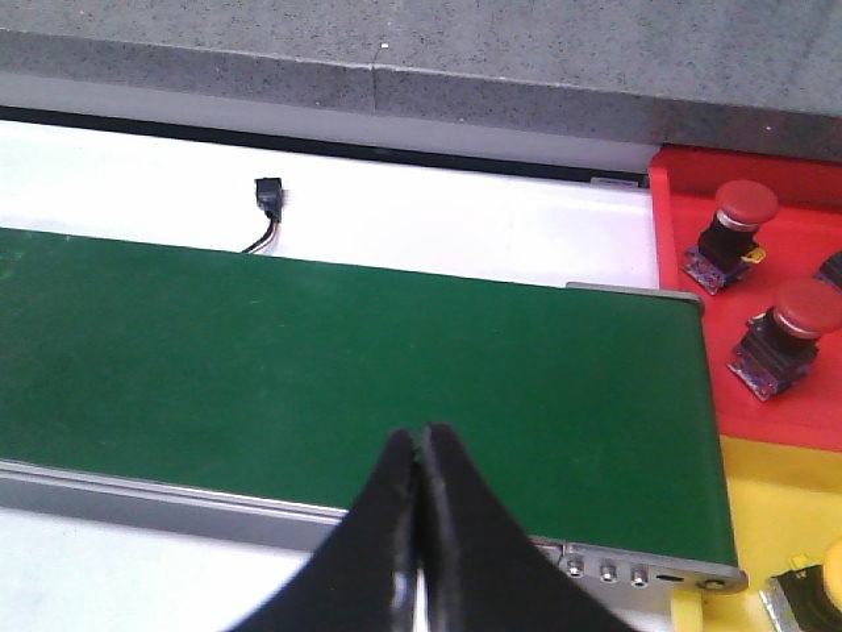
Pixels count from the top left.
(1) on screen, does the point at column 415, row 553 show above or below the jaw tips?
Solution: below
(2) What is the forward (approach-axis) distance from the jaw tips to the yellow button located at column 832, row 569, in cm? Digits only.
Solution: 12.2
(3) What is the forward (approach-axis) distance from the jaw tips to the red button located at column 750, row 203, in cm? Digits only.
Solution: 30.8
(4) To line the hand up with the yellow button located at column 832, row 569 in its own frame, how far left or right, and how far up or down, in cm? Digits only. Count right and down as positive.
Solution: [17.2, 13.2]
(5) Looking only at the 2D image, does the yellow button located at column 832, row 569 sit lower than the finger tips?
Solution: yes
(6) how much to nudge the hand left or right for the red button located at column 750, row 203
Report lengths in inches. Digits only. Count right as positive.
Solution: 8.0
